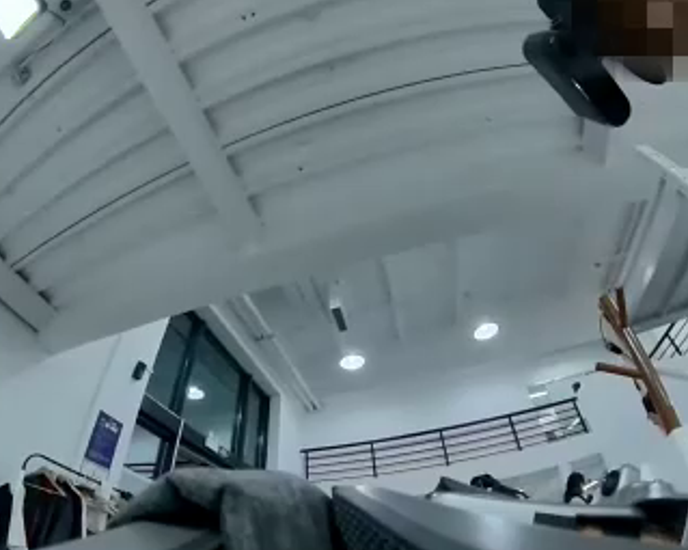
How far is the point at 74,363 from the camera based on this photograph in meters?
2.27

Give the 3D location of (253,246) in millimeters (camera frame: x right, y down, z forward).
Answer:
(-484, -159, 1719)

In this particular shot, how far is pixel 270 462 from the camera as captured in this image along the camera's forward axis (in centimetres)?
574.7

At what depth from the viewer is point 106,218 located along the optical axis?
5.595ft

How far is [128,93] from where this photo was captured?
1.30m

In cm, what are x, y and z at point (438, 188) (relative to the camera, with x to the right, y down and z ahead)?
(47.7, -44.1, 163.7)

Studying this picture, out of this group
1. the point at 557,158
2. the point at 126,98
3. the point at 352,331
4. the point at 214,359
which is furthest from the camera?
the point at 352,331

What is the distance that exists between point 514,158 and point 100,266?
2.67 m

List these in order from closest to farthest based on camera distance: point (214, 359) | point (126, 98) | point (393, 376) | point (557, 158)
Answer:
point (126, 98) < point (557, 158) < point (214, 359) < point (393, 376)

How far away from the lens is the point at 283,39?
127.1 cm

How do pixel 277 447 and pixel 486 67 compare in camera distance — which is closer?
pixel 486 67

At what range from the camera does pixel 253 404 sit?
20.714 ft

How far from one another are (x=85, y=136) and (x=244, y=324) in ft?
15.64

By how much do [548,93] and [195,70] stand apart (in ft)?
5.53

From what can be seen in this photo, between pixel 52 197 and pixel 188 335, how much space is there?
12.862ft

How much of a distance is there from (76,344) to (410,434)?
650.3cm

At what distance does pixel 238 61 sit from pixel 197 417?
192.27 inches

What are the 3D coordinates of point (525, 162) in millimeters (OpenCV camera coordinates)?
(975, -628, 1666)

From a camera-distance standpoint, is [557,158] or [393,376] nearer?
[557,158]

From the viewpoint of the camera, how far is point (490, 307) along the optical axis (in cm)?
558.2

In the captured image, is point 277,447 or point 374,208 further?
point 277,447

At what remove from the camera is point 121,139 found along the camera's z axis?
143.3cm

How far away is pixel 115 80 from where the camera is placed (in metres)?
1.25
